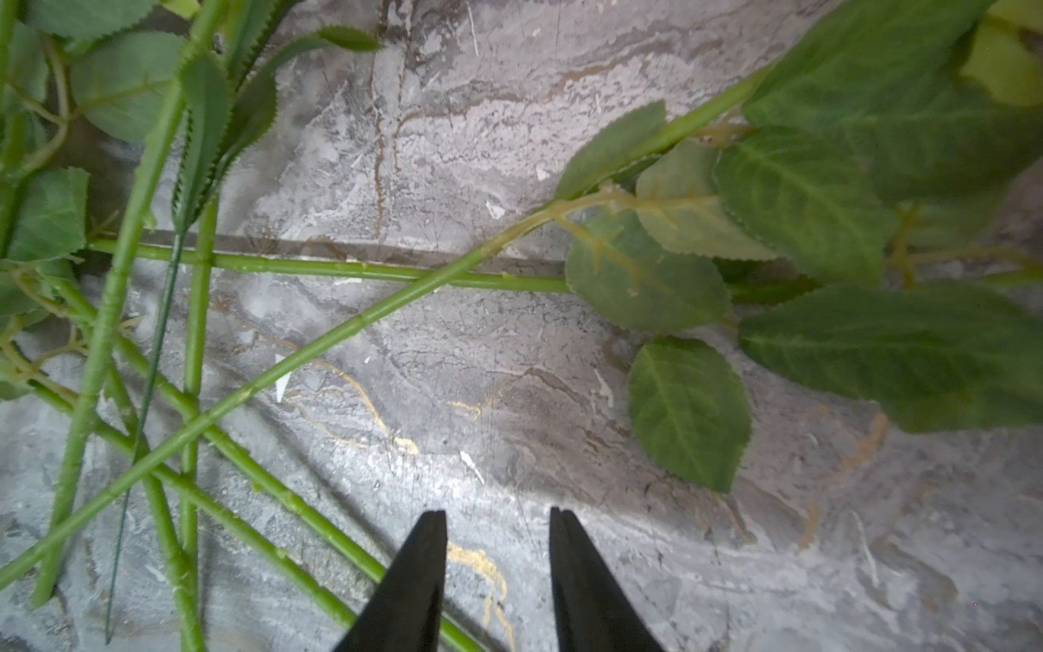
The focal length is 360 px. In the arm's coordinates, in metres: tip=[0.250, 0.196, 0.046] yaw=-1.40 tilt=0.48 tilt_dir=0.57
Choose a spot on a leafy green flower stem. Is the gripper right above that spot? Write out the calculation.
Leafy green flower stem: pixel (157, 145)
Going straight down, the gripper lands at: (524, 467)
Offset right in the image ≈ -0.101 m
Offset up in the image ≈ 0.097 m
Image right, in the arm's axes = (cos(yaw), sin(yaw)) = (cos(-1.40), sin(-1.40)) = (0.170, -0.985)
Image up, in the arm's axes = (-sin(yaw), cos(yaw)) = (0.985, 0.170)
Move = offset right × image right + offset up × image up = -0.101 × (0.170, -0.985) + 0.097 × (0.985, 0.170) = (0.078, 0.116) m
Target = tip + move = (0.250, 0.196) + (0.078, 0.116) = (0.328, 0.312) m
Length of the move = √(0.078² + 0.116²) = 0.140 m
Lined up (within 0.02 m)? 0.140 ≥ 0.02, so no
